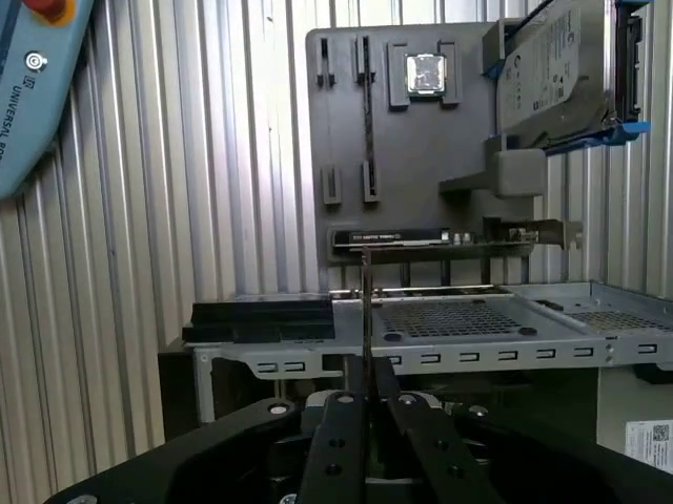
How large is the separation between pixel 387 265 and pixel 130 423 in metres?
0.30

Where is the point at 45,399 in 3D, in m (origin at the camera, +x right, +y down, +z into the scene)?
(-0.287, 0.141, 0.404)

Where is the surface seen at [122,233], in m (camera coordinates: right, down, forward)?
(-0.202, -0.022, 0.387)

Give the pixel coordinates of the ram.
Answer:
(365,299)

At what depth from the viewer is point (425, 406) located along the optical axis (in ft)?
0.37

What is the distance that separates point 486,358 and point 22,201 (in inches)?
16.66

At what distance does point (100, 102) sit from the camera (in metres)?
0.38

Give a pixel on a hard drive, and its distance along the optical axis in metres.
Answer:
(552, 68), 0.285 metres

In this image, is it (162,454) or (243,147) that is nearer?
(162,454)

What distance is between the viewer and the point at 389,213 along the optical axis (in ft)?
1.26

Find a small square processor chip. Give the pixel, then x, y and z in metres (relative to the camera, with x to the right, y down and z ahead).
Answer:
(426, 74), at (0.078, -0.160, 0.361)

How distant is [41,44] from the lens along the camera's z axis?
338 mm

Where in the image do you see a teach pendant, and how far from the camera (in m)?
(32,85), 0.341 m

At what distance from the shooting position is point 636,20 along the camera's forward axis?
0.23 meters

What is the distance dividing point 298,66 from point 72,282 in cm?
29.5

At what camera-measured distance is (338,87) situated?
0.37 m

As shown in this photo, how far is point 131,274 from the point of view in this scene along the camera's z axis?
0.39m

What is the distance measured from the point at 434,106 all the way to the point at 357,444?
0.34 m

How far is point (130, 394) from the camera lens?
40.4 centimetres

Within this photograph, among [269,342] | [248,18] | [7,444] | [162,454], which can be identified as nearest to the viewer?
[162,454]

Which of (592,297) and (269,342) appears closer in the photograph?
(269,342)
